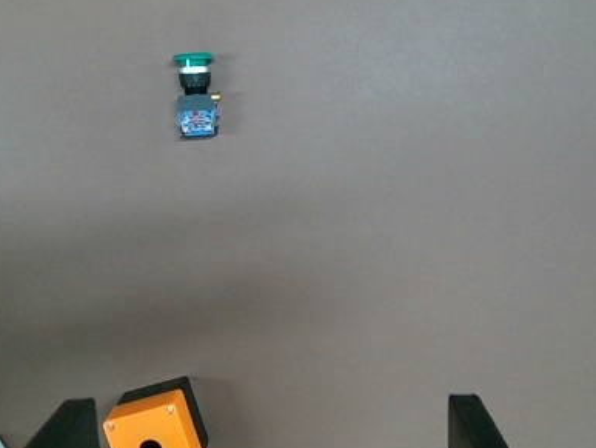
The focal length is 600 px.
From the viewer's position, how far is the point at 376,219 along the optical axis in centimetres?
59.3

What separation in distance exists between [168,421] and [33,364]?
168 millimetres

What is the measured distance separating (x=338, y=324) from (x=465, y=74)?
27.8 centimetres

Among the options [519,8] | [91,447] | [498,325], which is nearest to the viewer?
[91,447]

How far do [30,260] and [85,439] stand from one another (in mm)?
511

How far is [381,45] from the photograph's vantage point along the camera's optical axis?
1.845 feet

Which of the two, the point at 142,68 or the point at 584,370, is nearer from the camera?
the point at 142,68

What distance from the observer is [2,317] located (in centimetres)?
62.0

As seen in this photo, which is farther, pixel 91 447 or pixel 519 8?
pixel 519 8

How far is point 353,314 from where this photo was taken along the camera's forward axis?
2.003ft

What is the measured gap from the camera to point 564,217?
58.7 centimetres

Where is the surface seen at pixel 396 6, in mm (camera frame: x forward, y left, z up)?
(556, -94, 208)

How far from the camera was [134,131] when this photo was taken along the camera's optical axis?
0.584 m

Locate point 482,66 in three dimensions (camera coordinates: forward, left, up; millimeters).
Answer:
(563, -179, 152)

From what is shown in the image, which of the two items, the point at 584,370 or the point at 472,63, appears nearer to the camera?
the point at 472,63

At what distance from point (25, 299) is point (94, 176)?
0.148 m

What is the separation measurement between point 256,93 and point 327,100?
69 millimetres

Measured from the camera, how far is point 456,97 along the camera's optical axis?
22.41 inches

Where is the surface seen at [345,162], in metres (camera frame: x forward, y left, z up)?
(0.583, -0.047, 0.061)

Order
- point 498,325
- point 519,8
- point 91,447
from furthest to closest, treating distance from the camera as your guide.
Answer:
point 498,325, point 519,8, point 91,447

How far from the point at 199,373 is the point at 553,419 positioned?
0.371 m

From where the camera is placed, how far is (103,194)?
59.5cm

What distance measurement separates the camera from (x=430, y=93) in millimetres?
569
